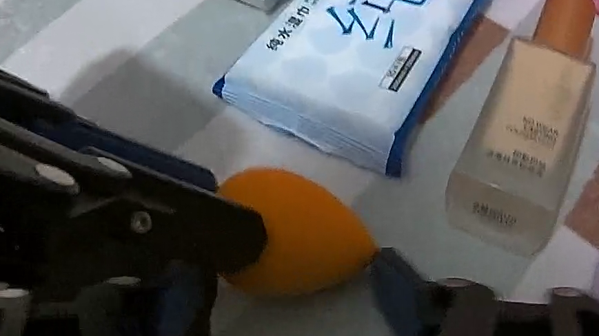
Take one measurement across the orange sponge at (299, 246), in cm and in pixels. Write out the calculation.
Physical span ≈ 3.5 cm
Edge pixels: (296, 174), (302, 293)
Span in the image = √((302 - 296)² + (293 - 174)²) = 119 px
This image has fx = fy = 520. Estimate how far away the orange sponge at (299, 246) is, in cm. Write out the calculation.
Depth = focal length · physical span / span in the image = 520 · 3.5 / 119 = 15.3 cm
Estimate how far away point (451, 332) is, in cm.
7.4
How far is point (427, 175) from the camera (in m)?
0.177
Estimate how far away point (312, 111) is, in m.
0.186
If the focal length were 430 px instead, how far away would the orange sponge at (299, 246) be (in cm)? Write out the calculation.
Depth = focal length · physical span / span in the image = 430 · 3.5 / 119 = 12.6 cm
